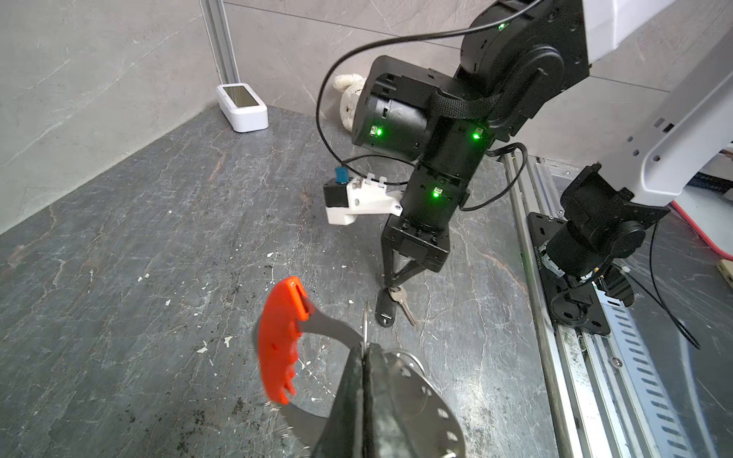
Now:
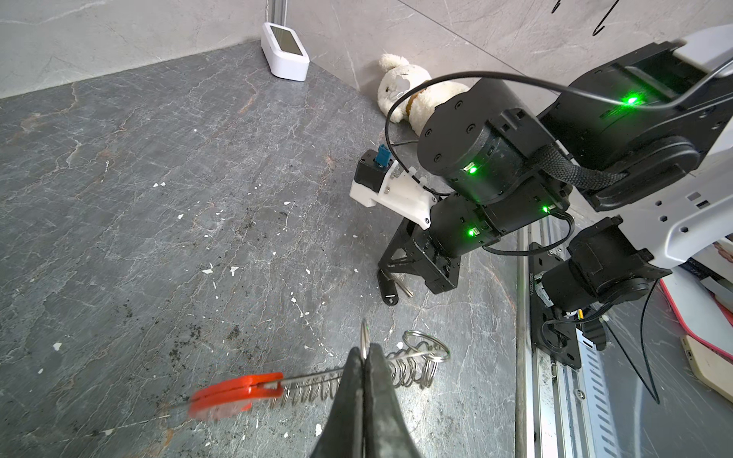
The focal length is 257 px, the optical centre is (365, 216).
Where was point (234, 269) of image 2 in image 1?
[228, 340]
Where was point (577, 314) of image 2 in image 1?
[593, 275]
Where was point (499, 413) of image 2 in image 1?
[532, 409]
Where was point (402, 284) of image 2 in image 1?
[401, 300]
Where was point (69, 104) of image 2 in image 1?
[49, 227]
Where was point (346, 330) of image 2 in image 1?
hidden
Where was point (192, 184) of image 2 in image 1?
[175, 266]
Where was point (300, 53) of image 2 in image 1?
[256, 103]
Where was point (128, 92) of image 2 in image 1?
[102, 196]
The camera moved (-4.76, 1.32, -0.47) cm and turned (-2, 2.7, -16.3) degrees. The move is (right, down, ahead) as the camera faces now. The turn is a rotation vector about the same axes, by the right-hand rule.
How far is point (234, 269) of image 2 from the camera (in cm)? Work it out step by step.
In image 1: (228, 340)
Lens distortion: small, but non-square pixels can throw off triangulation
Depth by eye: about 28.3 cm
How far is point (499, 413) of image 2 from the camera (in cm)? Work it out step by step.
In image 1: (532, 409)
Lens distortion: small, but non-square pixels can throw off triangulation
Depth by eye: about 28.6 cm
